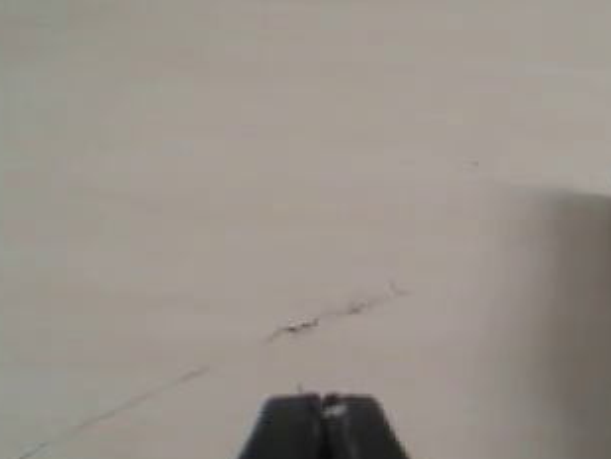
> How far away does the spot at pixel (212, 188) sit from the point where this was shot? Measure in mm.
462 mm
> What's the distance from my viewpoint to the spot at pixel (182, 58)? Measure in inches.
22.4 in
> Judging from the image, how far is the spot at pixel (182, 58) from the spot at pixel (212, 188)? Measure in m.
0.136 m
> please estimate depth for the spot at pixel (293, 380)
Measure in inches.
14.3 in
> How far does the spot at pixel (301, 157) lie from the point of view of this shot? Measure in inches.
19.2 in
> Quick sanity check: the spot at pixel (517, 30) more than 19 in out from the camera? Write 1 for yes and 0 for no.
1
